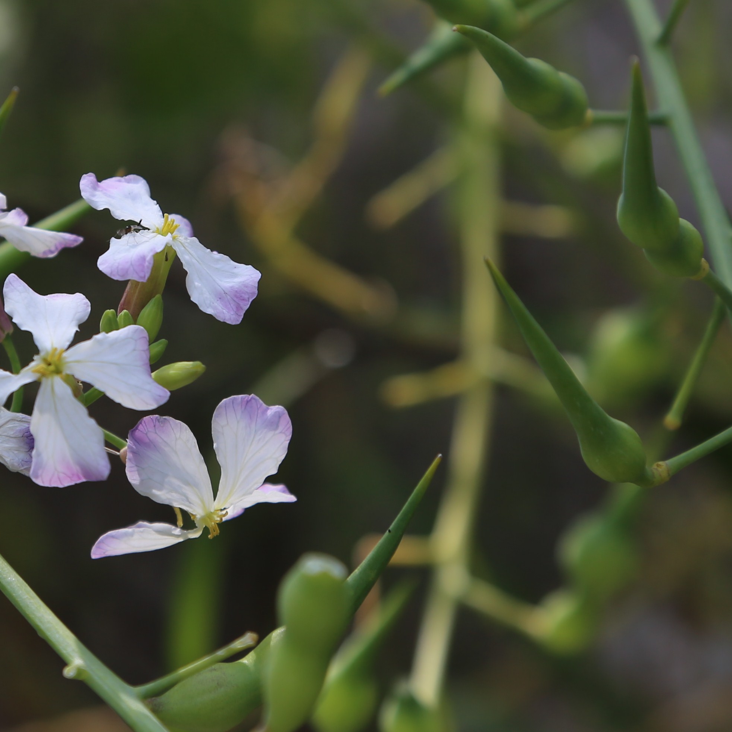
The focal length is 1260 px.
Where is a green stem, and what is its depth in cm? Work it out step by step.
Pixel: (197, 666)
Endpoints: (139, 695), (257, 635)
Span in pixels = sqrt((257 - 139)^2 + (695 - 635)^2) = 132 px
True span: about 1.5 cm
Depth = focal length * true span / span in pixels = 1260 * 1.5 / 132 = 14.3 cm
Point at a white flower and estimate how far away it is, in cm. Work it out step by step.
Pixel: (55, 375)
Endpoints: (2, 287), (107, 473)
Span in pixels = sqrt((107 - 2)^2 + (473 - 287)^2) = 214 px
True span: about 2.3 cm
Depth = focal length * true span / span in pixels = 1260 * 2.3 / 214 = 13.5 cm
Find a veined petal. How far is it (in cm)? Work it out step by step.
Pixel: (248, 444)
Endpoints: (232, 505), (259, 398)
Span in pixels = sqrt((259 - 232)^2 + (505 - 398)^2) = 110 px
True span: about 1.3 cm
Depth = focal length * true span / span in pixels = 1260 * 1.3 / 110 = 14.9 cm
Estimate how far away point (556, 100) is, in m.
0.17
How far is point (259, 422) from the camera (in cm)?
14.7
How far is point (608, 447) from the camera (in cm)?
14.5
